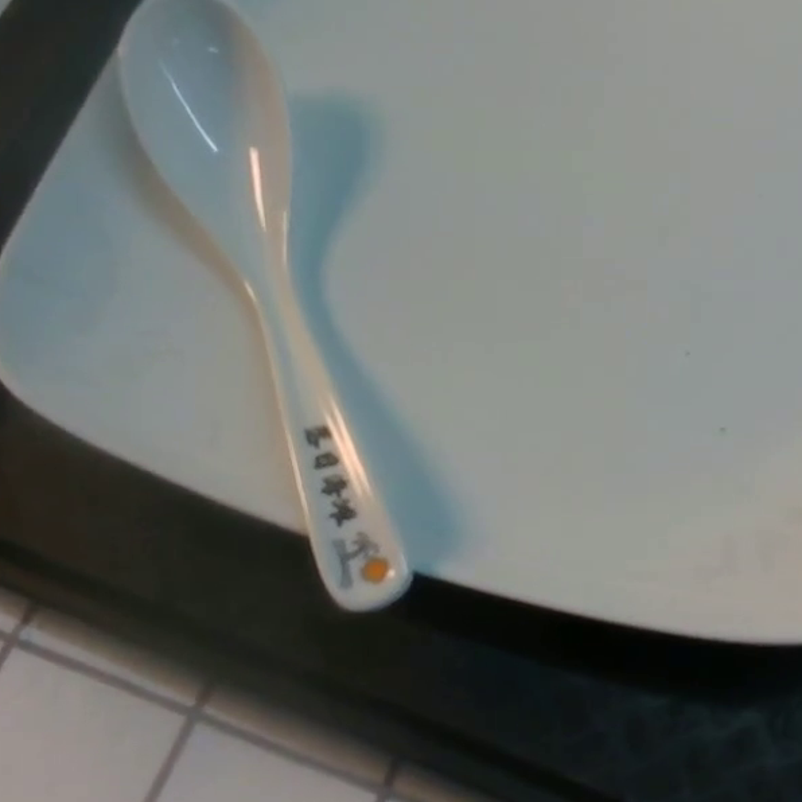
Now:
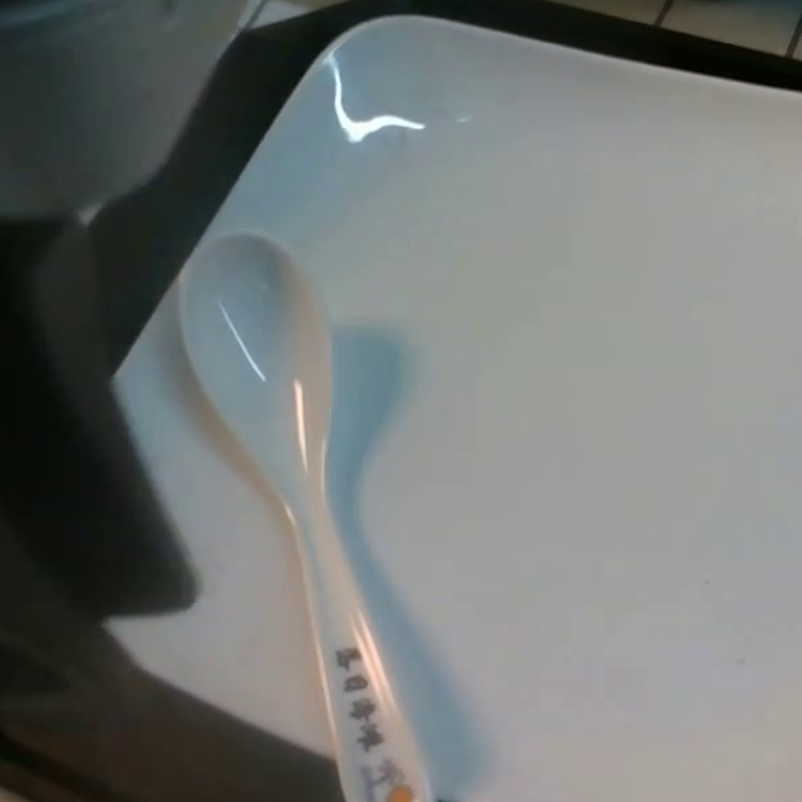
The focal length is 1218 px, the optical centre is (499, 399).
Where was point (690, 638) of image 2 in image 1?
[670, 408]
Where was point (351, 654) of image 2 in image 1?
[320, 432]
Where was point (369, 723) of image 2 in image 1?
[340, 498]
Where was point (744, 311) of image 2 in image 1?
[728, 69]
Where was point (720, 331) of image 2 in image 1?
[702, 91]
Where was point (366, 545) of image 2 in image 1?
[333, 323]
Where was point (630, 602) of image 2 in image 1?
[608, 373]
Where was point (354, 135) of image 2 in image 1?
out of view
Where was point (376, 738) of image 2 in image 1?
[348, 512]
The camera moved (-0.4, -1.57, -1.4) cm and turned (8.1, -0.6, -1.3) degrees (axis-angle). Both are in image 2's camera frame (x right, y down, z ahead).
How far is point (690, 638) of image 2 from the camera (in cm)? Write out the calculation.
Same point in image 1: (670, 408)
Lens distortion: small
Without the rotation = (670, 408) rotated by (-8.1, 0.6, 1.3) degrees = (683, 586)
Shift in y = 586 - 638 = -52 px
Pixels from centre = 586 - 399 = 187 px
Depth = (focal length · move down - pixels from centre · move ahead) / shift = (1218 · (-1.57) - 187 · (-1.4)) / (-52) = (-1912.26 - (-261.8)) / (-52) = -1650.46 / (-52) = 31.7 cm
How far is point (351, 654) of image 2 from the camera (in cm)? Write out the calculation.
Same point in image 1: (320, 432)
Lens distortion: small
Without the rotation = (320, 432) rotated by (-8.1, 0.6, 1.3) degrees = (328, 602)
Shift in y = 602 - 654 = -52 px
Pixels from centre = 602 - 399 = 203 px
Depth = (focal length · move down - pixels from centre · move ahead) / shift = (1218 · (-1.57) - 203 · (-1.4)) / (-52) = (-1912.26 - (-284.2)) / (-52) = -1628.06 / (-52) = 31.3 cm
